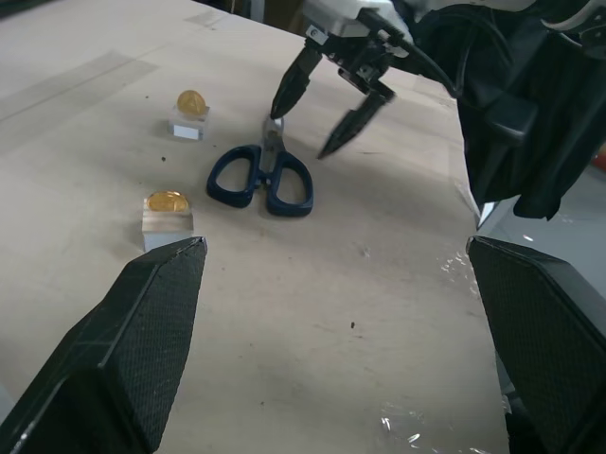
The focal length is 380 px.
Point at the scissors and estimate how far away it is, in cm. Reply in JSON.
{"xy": [270, 158], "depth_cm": 31.4}
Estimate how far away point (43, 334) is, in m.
0.169
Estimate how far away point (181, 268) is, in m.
0.083
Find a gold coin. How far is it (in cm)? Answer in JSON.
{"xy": [167, 200], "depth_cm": 22.2}
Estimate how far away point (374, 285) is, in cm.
24.3
